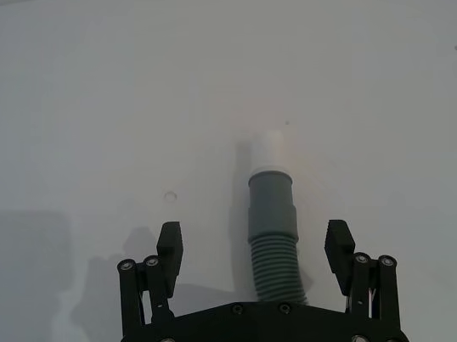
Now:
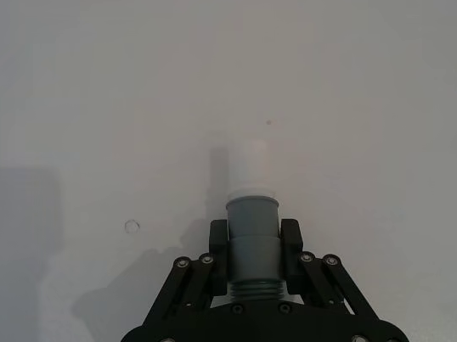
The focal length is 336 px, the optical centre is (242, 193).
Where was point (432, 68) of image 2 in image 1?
[424, 87]
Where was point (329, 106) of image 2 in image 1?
[336, 113]
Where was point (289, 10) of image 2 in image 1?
[305, 41]
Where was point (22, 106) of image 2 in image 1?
[91, 105]
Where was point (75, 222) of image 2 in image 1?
[125, 192]
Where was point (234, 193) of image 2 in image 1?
[255, 169]
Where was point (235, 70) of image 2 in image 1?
[260, 85]
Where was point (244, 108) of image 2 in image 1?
[266, 112]
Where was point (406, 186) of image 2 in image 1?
[400, 177]
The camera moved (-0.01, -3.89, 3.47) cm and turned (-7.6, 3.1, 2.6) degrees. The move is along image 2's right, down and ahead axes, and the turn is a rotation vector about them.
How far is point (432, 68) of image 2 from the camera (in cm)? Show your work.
In image 1: (424, 87)
Lens distortion: small
Corrected for the turn = (424, 87) rotated by (7.6, -3.1, -2.6) degrees = (404, 31)
Parallax in y = 31 - 68 = -37 px
Pixels from centre = 31 - 193 = -162 px
Depth = (focal length × move down - pixels from centre × move ahead) / parallax = (336 × (-3.89) - (-162) × 3.47) / (-37) = (-1307.04 - (-562.14)) / (-37) = -744.9 / (-37) = 20.1 cm
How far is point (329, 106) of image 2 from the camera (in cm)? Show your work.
In image 1: (336, 113)
Lens distortion: small
Corrected for the turn = (336, 113) rotated by (7.6, -3.1, -2.6) degrees = (315, 62)
Parallax in y = 62 - 106 = -44 px
Pixels from centre = 62 - 193 = -131 px
Depth = (focal length × move down - pixels from centre × move ahead) / parallax = (336 × (-3.89) - (-131) × 3.47) / (-44) = (-1307.04 - (-454.57)) / (-44) = -852.47 / (-44) = 19.4 cm
